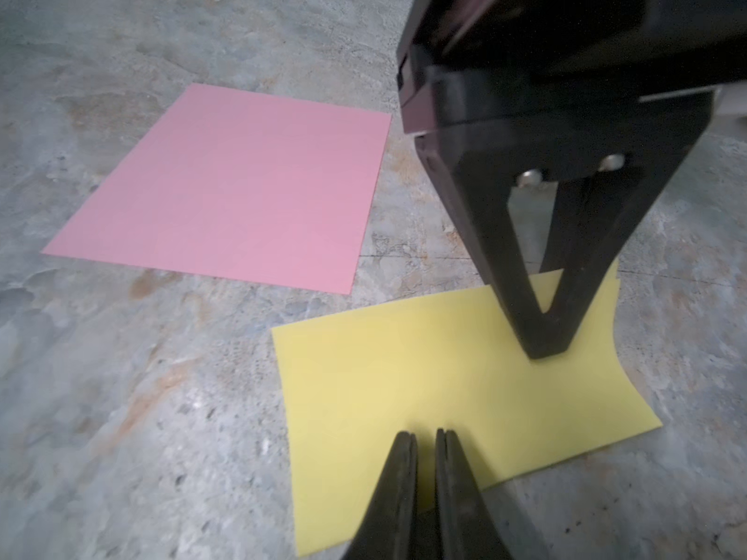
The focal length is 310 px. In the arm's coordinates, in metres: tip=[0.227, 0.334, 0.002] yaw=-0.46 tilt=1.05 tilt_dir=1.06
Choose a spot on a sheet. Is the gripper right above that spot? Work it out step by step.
Sheet: pixel (399, 379)
Where the gripper would land: (421, 456)
Offset right in the picture: about -0.008 m
Offset up in the picture: about 0.022 m
Picture right, in the arm's axes = (cos(yaw), sin(yaw)) = (cos(-0.46), sin(-0.46)) = (0.896, -0.444)
Picture up, in the arm's axes = (-sin(yaw), cos(yaw)) = (0.444, 0.896)
Move = offset right * picture right + offset up * picture up = -0.008 * (0.896, -0.444) + 0.022 * (0.444, 0.896) = (0.003, 0.023) m
New position = tip + move = (0.227, 0.334) + (0.003, 0.023) = (0.230, 0.357) m
Distance to move = sqrt(0.003^2 + 0.023^2) = 0.023 m
Lined up (within 0.02 m)? 0.023 >= 0.02, so no
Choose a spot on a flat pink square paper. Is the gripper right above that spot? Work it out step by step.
Flat pink square paper: pixel (236, 184)
Where the gripper would land: (421, 456)
Offset right in the picture: about -0.090 m
Offset up in the picture: about 0.107 m
Picture right, in the arm's axes = (cos(yaw), sin(yaw)) = (cos(-0.46), sin(-0.46)) = (0.896, -0.444)
Picture up, in the arm's axes = (-sin(yaw), cos(yaw)) = (0.444, 0.896)
Move = offset right * picture right + offset up * picture up = -0.090 * (0.896, -0.444) + 0.107 * (0.444, 0.896) = (-0.033, 0.136) m
New position = tip + move = (0.227, 0.334) + (-0.033, 0.136) = (0.194, 0.470) m
Distance to move = sqrt((-0.033)^2 + 0.136^2) = 0.140 m
Lined up (within 0.02 m)? 0.140 >= 0.02, so no
